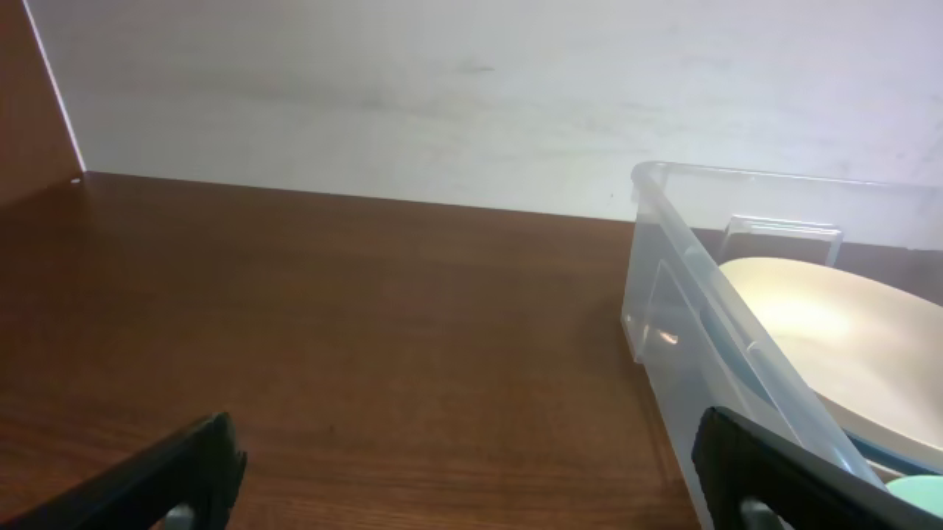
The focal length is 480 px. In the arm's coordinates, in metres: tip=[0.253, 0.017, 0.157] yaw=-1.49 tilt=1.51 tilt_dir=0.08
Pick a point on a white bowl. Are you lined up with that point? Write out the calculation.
White bowl: pixel (856, 331)
Where the gripper would land if lowered vertically: below the image
Gap right in the image ~ 0.305 m
Gap up in the image ~ 0.228 m
Image right, in the arm's axes = (cos(yaw), sin(yaw)) = (cos(-1.49), sin(-1.49)) = (0.081, -0.997)
Image up, in the arm's axes = (-sin(yaw), cos(yaw)) = (0.997, 0.081)
Move = gap right * image right + gap up * image up = 0.305 * (0.081, -0.997) + 0.228 * (0.997, 0.081) = (0.252, -0.286) m
Goal = tip + move = (0.253, 0.017) + (0.252, -0.286) = (0.505, -0.269) m
Distance to move = sqrt(0.252**2 + (-0.286)**2) = 0.381 m
Lined up (within 0.02 m)? 0.381 >= 0.02, so no
